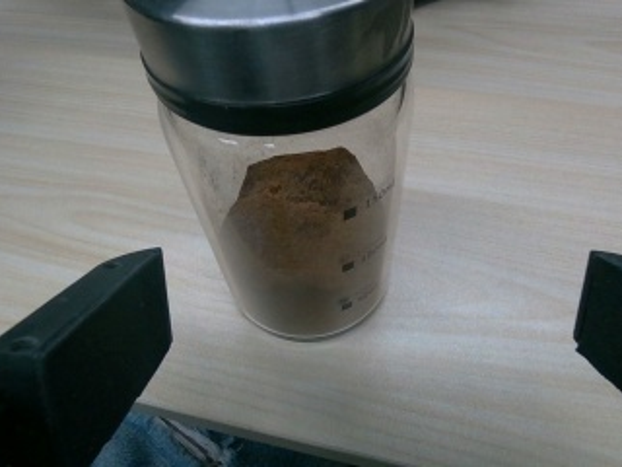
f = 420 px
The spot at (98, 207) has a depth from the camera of 18.3cm.
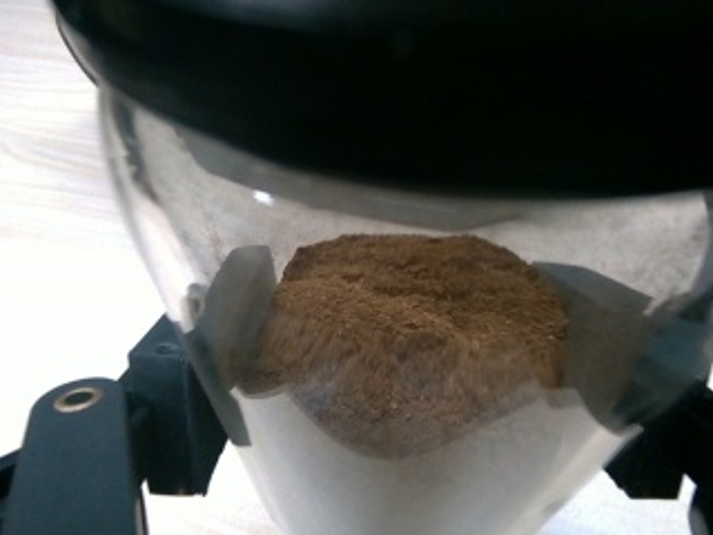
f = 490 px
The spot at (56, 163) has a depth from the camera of 32.3cm.
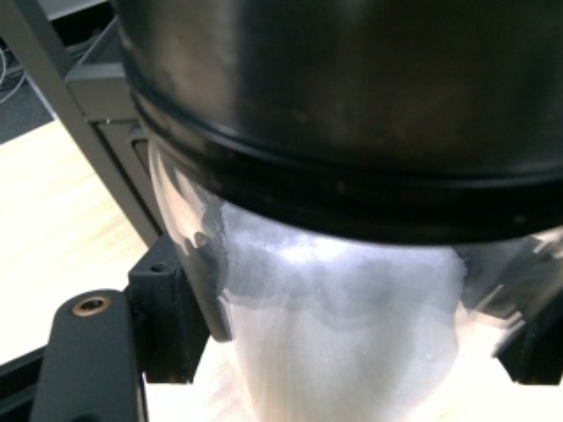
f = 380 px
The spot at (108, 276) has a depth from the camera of 26.0cm.
